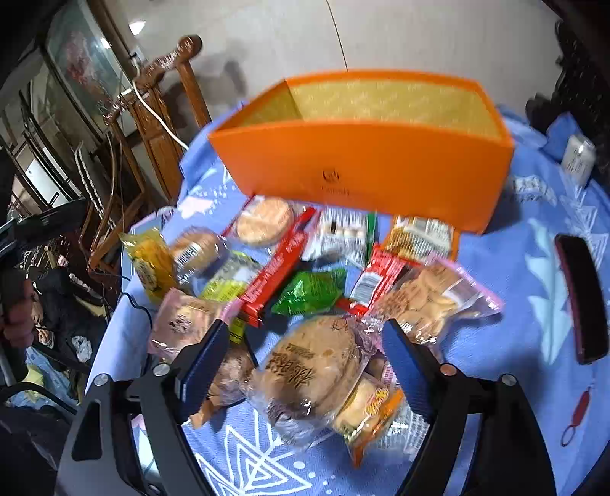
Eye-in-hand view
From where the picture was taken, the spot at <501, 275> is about 0.172 metres away.
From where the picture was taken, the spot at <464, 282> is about 0.145 metres away.
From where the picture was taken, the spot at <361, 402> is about 0.111 metres away.
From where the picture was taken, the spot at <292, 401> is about 0.117 metres away.
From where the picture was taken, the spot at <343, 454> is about 0.135 metres away.
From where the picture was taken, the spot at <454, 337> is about 0.164 metres away.
